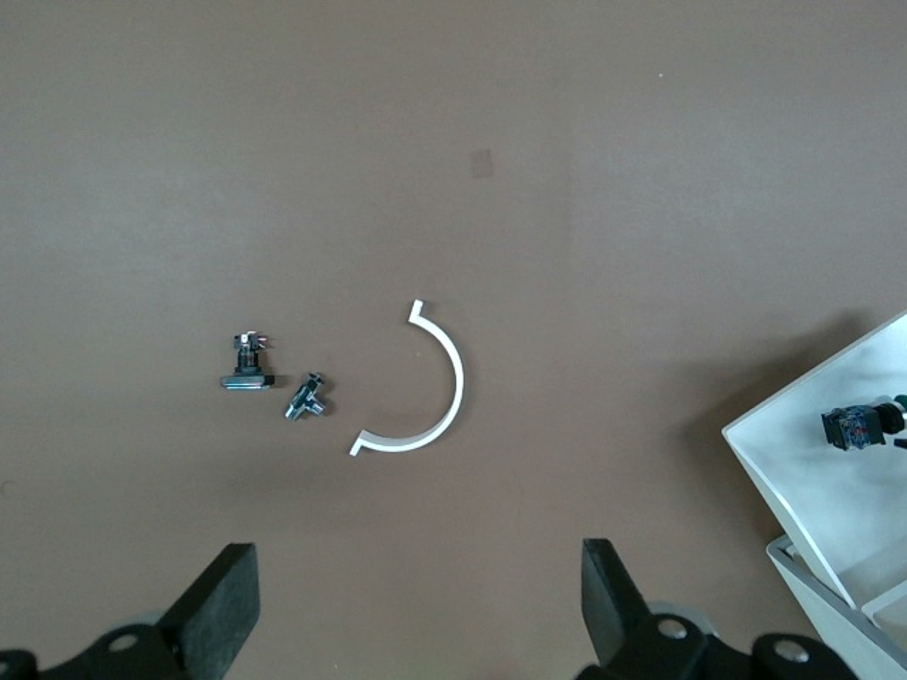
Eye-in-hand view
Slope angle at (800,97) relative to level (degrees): 0
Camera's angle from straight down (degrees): 7
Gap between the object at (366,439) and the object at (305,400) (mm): 49
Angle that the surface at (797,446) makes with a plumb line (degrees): 79
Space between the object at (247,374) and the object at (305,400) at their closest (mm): 28
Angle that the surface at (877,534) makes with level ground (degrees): 12
